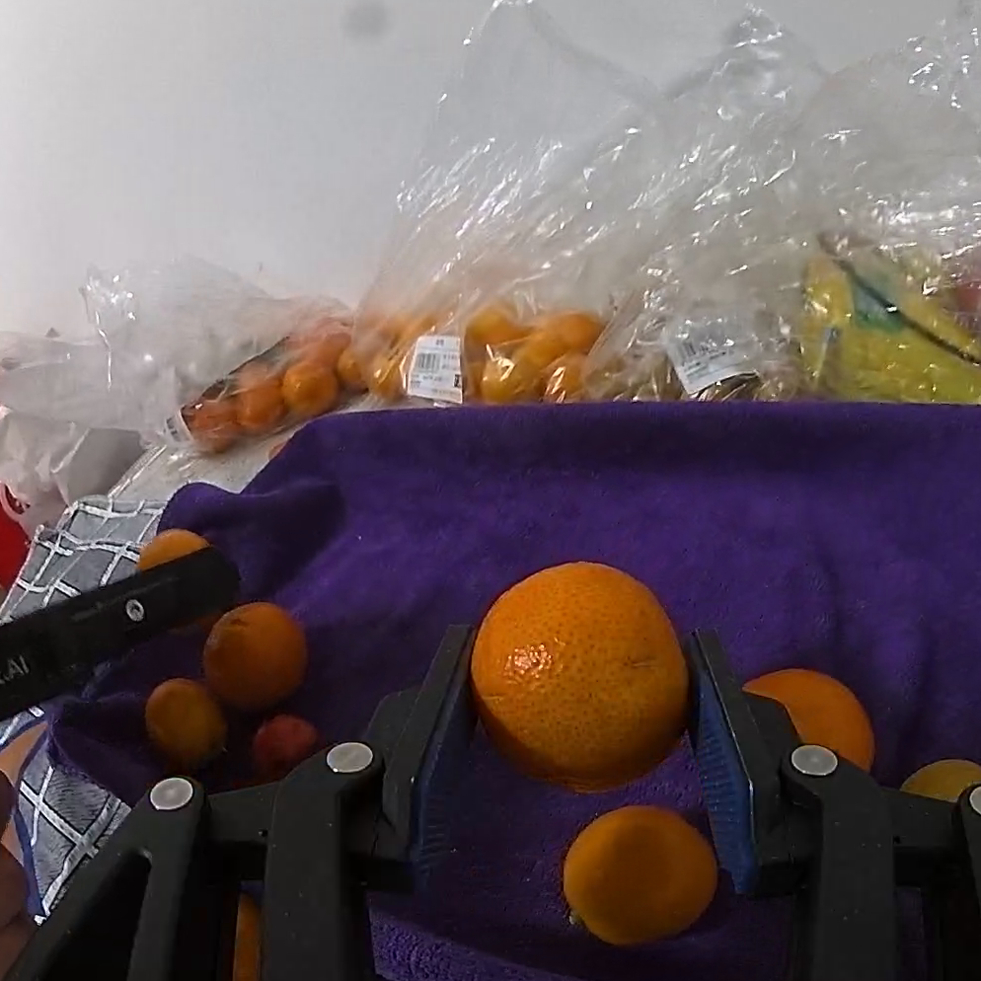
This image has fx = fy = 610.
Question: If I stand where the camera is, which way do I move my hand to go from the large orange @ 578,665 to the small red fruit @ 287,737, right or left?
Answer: Left.

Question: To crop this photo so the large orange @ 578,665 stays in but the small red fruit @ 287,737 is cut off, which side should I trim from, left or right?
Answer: Left.

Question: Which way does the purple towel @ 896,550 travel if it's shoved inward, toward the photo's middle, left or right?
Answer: Left.

